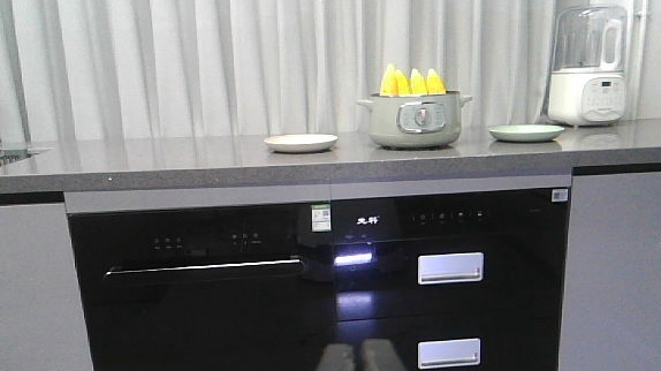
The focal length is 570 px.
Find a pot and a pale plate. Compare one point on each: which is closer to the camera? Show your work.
Pot: at (410, 120), depth ≈ 139.9 cm
Pale plate: at (311, 141), depth ≈ 157.6 cm
Comparison: 139.9 < 157.6
Answer: pot
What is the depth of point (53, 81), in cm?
181.7
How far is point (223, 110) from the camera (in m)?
1.864
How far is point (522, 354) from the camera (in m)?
1.526
